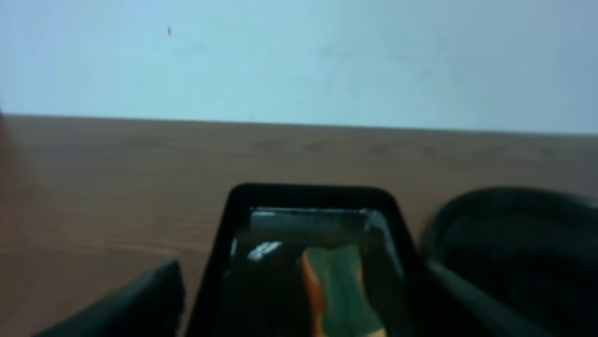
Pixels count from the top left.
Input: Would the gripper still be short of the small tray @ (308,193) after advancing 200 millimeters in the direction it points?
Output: Yes
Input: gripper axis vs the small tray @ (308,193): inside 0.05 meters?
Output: No
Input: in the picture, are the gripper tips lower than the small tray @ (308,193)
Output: Yes
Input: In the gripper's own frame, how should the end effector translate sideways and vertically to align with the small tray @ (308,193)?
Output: 9 millimeters to the right, then 111 millimeters down
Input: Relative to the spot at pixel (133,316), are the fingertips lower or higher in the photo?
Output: Higher
